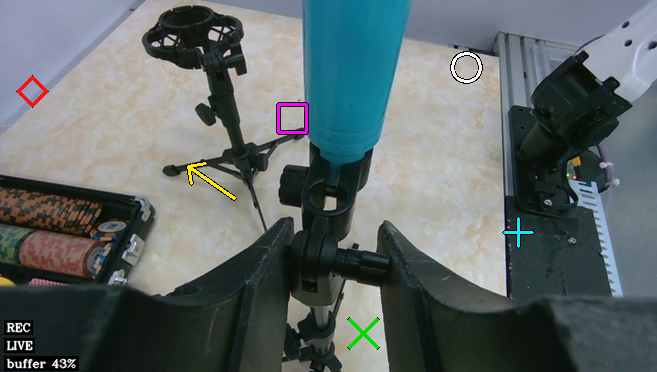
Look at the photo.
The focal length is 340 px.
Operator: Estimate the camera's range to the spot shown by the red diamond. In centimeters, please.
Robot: Approximately 52.5 cm.
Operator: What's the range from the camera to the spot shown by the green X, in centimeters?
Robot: Approximately 35.3 cm.
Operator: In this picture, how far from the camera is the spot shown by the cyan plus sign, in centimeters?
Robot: Approximately 42.3 cm.
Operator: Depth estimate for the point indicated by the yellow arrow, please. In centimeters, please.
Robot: Approximately 42.6 cm.
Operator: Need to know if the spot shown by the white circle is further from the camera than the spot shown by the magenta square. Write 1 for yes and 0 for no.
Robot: 1
